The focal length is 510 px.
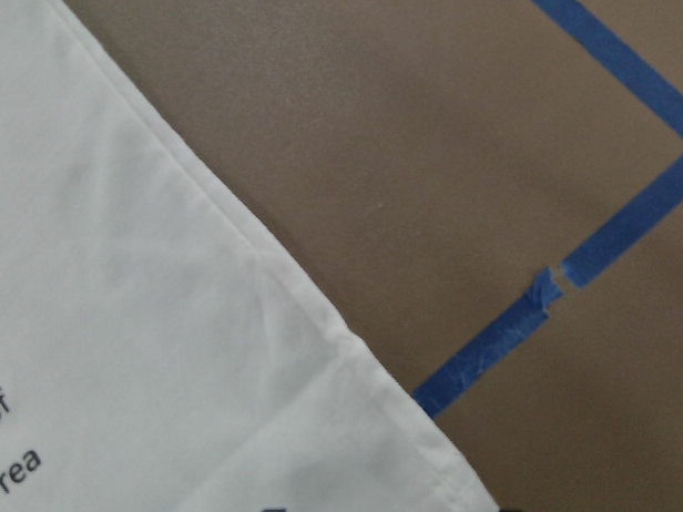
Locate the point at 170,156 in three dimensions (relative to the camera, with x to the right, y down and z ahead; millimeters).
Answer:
(-59, -34, 177)

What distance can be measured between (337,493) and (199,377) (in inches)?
2.22

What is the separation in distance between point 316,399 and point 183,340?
0.05m

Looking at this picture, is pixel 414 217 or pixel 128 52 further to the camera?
pixel 128 52

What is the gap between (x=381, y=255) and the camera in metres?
0.16

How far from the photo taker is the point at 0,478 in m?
0.17

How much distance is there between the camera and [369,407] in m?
0.16

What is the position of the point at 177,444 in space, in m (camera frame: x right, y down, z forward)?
(-0.052, 0.060, 0.164)

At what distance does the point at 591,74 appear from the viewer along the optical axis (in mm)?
160

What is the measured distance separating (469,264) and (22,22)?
0.621ft

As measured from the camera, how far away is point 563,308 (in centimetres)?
15.2

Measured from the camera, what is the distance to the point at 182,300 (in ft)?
0.56

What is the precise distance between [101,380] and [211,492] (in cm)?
5.2

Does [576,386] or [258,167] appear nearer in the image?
[576,386]

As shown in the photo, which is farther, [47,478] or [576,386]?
[47,478]

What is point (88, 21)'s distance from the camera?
0.629 ft

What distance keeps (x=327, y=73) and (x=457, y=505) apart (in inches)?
5.59

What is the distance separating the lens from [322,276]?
0.17 m

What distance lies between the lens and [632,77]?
0.16 metres

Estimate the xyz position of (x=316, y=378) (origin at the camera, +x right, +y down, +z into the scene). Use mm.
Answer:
(-8, 38, 160)

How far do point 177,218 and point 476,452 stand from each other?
0.12 meters
